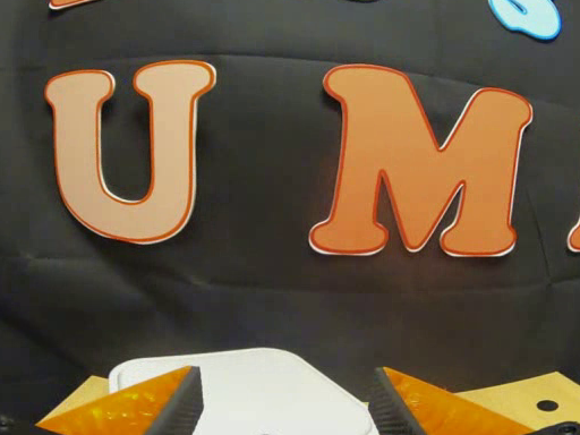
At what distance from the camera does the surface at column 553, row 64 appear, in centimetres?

51.0 cm

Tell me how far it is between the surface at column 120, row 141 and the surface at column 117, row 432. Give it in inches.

20.7 in

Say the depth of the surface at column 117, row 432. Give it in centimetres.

8.3 cm

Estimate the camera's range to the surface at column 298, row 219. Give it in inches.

21.3 in

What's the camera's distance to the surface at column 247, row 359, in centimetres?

38.2 cm

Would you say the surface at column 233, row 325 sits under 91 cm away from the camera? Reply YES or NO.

YES

